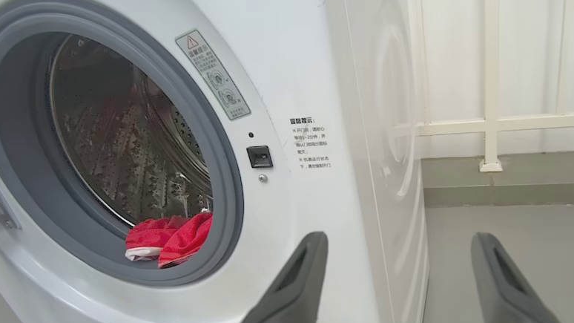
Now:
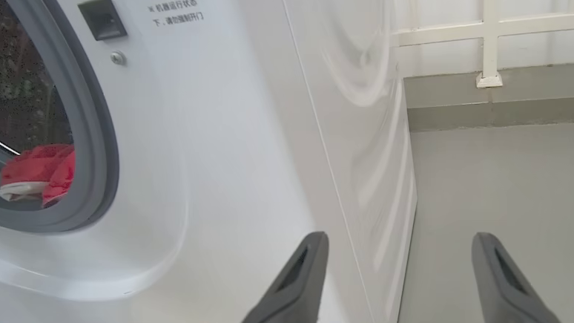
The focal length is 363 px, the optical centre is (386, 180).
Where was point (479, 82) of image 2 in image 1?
[482, 167]
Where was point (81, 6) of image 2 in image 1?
[248, 149]
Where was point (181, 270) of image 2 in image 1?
hidden
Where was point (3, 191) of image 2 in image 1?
[129, 254]
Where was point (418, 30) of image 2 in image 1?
[431, 124]
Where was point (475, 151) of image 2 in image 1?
[480, 228]
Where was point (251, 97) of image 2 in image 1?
[349, 208]
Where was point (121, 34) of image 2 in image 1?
[270, 166]
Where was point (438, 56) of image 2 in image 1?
[447, 143]
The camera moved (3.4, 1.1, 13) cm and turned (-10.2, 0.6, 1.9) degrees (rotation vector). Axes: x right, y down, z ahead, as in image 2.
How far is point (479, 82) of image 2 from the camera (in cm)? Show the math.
In image 1: (482, 167)
Lens distortion: small
With the camera's turn undone = (482, 167) rotated by (10.2, -0.6, -1.9) degrees = (479, 98)
Shift in y = 98 - 82 = 16 px
Pixels from centre = 98 - 180 = -82 px
Depth = (focal length * move down - pixels from centre * move ahead) / shift = (363 * 1.1 - (-82) * 13) / 16 = (399.3 - (-1066)) / 16 = 1465.3 / 16 = 91.6 cm
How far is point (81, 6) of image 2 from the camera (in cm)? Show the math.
In image 1: (248, 149)
Lens distortion: too large to triangulate
Depth by eye ≈ 19.0 cm
